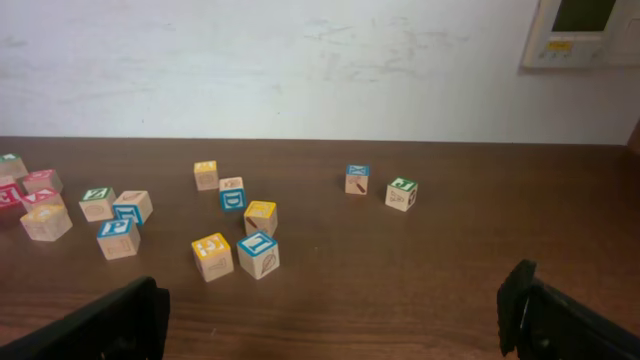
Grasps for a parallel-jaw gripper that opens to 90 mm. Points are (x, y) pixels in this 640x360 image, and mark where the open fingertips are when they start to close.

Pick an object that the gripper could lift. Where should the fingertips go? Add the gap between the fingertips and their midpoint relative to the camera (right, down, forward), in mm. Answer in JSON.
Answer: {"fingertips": [[94, 249], [148, 239]], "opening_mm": 54, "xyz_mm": [-219, 74, 362]}

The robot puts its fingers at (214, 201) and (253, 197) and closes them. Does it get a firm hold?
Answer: Yes

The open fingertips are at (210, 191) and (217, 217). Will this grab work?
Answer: No

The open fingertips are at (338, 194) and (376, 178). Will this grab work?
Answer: Yes

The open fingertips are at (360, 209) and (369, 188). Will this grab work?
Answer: No

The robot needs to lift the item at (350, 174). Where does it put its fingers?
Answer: [[336, 190], [375, 180]]

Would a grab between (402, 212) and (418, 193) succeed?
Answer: Yes

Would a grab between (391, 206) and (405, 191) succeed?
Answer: Yes

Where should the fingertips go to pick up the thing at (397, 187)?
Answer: [[378, 195], [422, 203]]

